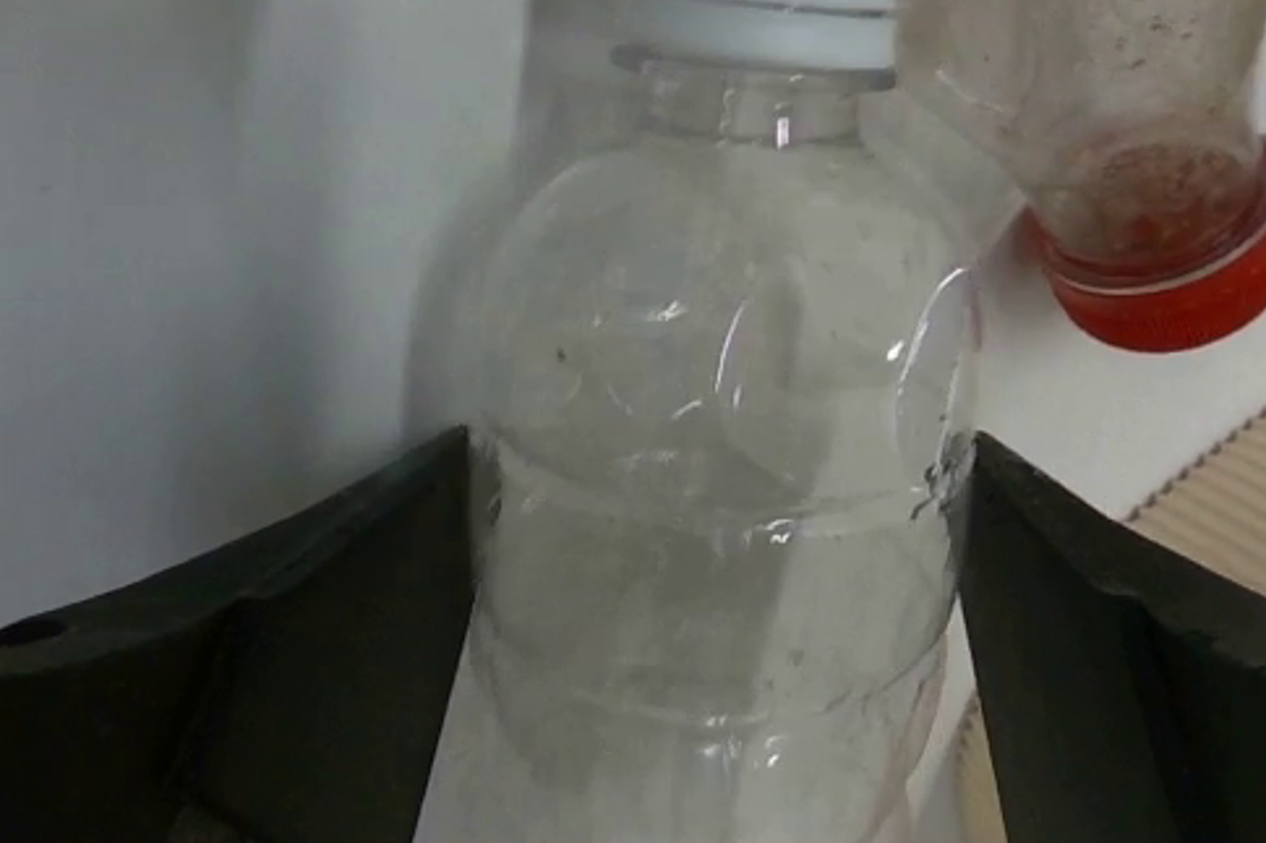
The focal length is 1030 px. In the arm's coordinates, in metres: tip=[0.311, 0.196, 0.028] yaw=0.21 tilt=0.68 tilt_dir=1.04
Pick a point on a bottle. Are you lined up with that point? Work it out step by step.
Bottle: pixel (726, 311)
Spot straight below the gripper: (713, 455)
Offset right in the picture ≈ -0.012 m
Offset up in the picture ≈ 0.035 m
Picture right, in the arm's axes = (cos(yaw), sin(yaw)) = (cos(0.21), sin(0.21)) = (0.978, 0.208)
Picture up, in the arm's axes = (-sin(yaw), cos(yaw)) = (-0.208, 0.978)
Move = offset right × picture right + offset up × picture up = -0.012 × (0.978, 0.208) + 0.035 × (-0.208, 0.978) = (-0.019, 0.032) m
New position = tip + move = (0.311, 0.196) + (-0.019, 0.032) = (0.292, 0.228) m
Distance to move = √((-0.019)² + 0.032²) = 0.037 m
Lined up (within 0.02 m)? 0.037 ≥ 0.02, so no
